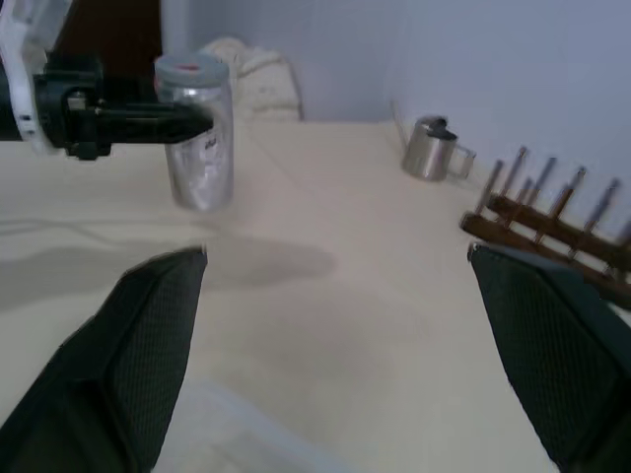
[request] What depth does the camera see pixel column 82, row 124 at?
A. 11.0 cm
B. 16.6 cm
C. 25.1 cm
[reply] C
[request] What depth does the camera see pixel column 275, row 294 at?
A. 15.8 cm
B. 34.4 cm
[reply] B
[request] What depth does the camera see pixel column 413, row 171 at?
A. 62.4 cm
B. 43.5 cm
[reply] A
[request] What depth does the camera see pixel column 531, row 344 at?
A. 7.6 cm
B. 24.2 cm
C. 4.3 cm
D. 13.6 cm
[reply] A
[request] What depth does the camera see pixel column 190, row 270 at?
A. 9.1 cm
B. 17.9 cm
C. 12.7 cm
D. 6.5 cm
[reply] A
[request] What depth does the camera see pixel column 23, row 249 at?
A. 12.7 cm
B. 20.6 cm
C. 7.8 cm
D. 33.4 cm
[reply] D
